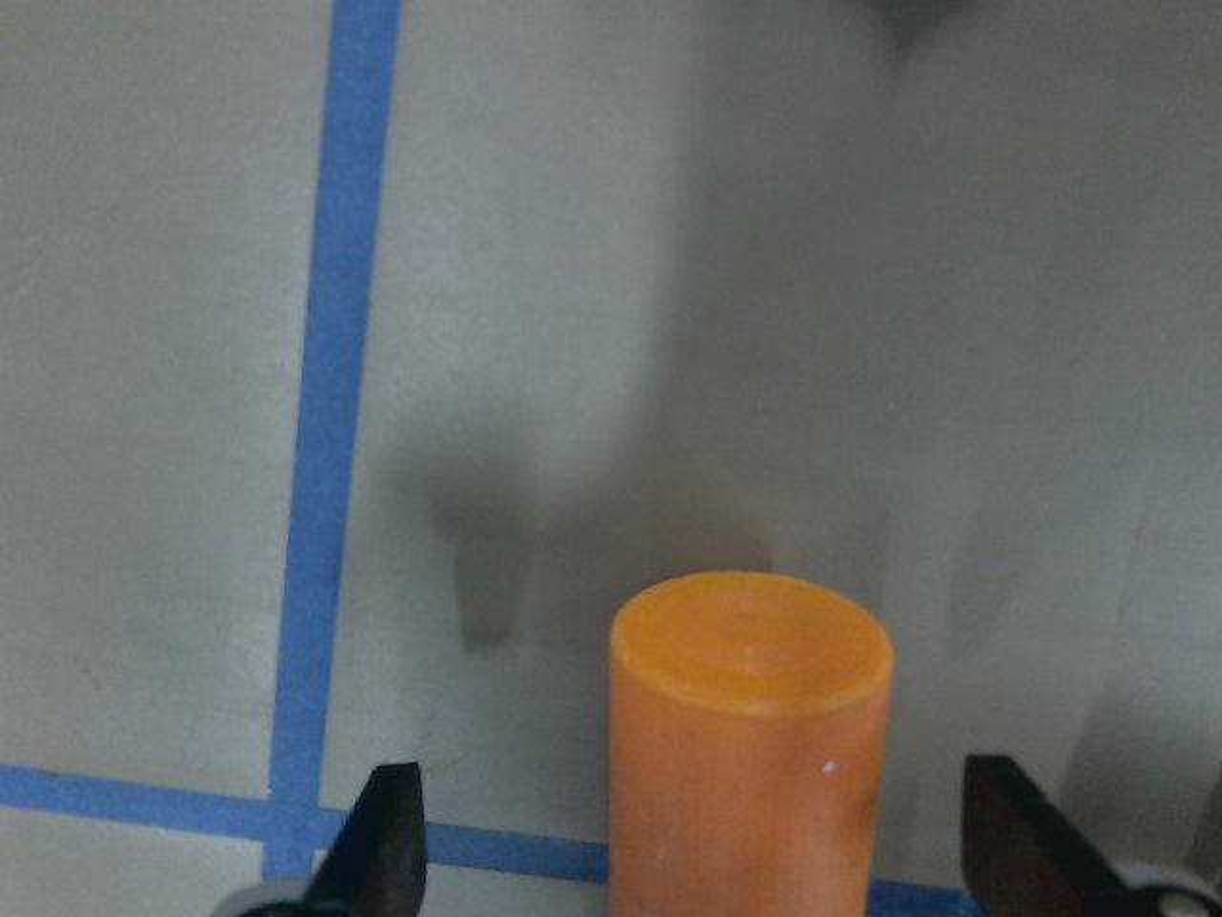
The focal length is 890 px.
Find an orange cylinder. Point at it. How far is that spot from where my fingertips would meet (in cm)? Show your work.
Where the fingertips would meet: pixel (684, 779), depth ≈ 16.0 cm
Orange cylinder: pixel (749, 677), depth ≈ 13.6 cm
Forward = object depth - fingertip depth = 13.6 - 16.0 = -2.4 cm
Right of the fingertips ≈ 0.8 cm
Down from the fingertips ≈ -2.4 cm
Straight-line distance = √(forward² + right² + down²) = √((-2.4)² + 0.8² + (-2.4)²) = 3.5 cm
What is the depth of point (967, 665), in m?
0.177
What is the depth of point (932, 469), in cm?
16.4
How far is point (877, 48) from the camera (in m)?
0.142
